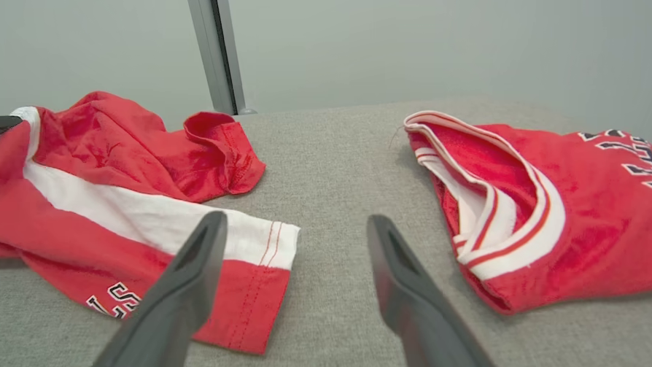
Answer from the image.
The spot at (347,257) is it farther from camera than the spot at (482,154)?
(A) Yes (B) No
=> B
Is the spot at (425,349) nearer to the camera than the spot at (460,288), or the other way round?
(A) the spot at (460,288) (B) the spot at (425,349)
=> B
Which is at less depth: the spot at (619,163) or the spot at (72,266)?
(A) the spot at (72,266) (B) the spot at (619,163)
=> A
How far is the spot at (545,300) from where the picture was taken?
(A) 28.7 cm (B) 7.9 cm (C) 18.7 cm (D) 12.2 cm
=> C
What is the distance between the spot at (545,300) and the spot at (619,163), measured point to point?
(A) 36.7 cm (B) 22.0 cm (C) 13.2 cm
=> C
